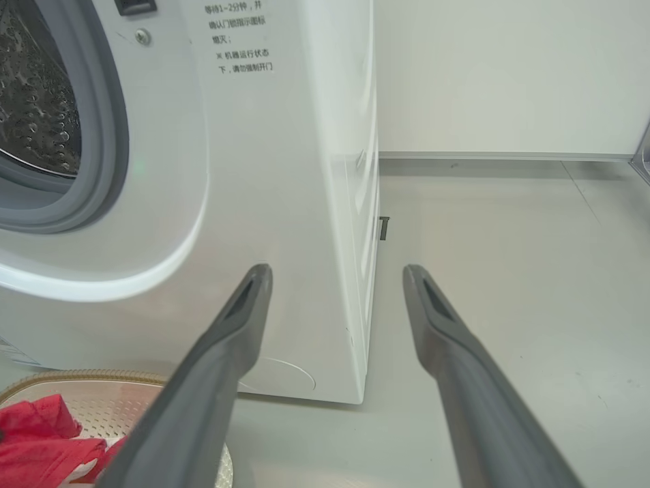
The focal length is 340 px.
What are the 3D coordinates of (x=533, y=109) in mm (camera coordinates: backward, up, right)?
(-677, 275, 425)

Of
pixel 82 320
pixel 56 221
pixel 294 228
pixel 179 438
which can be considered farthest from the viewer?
pixel 82 320

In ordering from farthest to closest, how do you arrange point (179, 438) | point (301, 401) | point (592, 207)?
point (592, 207) > point (301, 401) > point (179, 438)

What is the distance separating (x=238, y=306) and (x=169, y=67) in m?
0.162

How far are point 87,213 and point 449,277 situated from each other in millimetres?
534

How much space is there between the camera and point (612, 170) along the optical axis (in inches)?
30.99

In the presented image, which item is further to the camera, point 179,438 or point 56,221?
point 56,221

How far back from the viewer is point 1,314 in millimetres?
403

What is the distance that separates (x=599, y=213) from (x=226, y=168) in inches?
30.95

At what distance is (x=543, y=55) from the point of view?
0.607m

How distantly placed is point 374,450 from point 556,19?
0.742 meters

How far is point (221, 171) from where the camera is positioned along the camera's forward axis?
20.5 centimetres

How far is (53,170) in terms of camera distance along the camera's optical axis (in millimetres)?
362

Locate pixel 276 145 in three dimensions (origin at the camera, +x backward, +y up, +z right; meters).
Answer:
(-0.188, 0.055, -0.027)

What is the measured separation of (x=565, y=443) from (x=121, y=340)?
0.537 meters

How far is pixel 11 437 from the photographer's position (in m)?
0.257

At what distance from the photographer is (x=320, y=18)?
0.159 metres

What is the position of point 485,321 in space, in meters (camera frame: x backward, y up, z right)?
(-0.523, -0.120, 0.250)

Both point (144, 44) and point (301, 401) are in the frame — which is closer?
point (144, 44)

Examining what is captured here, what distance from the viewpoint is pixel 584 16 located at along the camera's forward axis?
0.550 meters

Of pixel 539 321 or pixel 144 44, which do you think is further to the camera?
pixel 539 321

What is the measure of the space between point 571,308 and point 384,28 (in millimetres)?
591

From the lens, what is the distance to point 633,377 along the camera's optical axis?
432 mm
